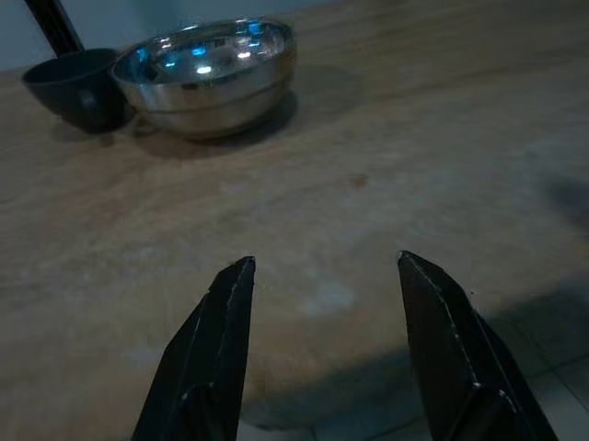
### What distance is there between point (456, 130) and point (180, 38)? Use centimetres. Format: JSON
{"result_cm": 27.7}

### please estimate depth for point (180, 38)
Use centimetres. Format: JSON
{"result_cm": 37.2}

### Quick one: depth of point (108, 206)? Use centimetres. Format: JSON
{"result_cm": 28.7}

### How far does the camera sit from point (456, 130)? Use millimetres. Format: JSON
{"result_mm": 297}

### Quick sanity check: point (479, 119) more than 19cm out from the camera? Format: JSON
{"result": true}

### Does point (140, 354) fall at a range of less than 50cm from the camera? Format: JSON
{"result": true}

